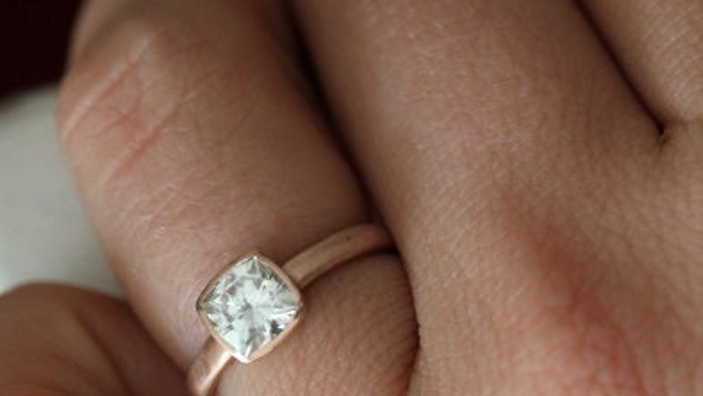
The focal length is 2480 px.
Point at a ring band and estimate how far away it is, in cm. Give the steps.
Location: (266, 304)
Edges: (188, 371), (372, 223)
Size in pixels = √((372 - 188)² + (371 - 223)²) = 236 px
True size ≈ 1.8 cm
Depth = focal length × true size / size in pixels = 2480 × 1.8 / 236 = 18.9 cm
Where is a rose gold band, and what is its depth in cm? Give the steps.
Location: (300, 279)
Edges: (190, 386), (373, 223)
Size in pixels = √((373 - 190)² + (386 - 223)²) = 245 px
True size ≈ 1.9 cm
Depth = focal length × true size / size in pixels = 2480 × 1.9 / 245 = 19.2 cm
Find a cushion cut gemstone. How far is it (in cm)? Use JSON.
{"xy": [250, 307], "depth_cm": 19.1}
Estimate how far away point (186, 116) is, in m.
0.20
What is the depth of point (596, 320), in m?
0.18
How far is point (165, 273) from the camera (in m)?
0.20
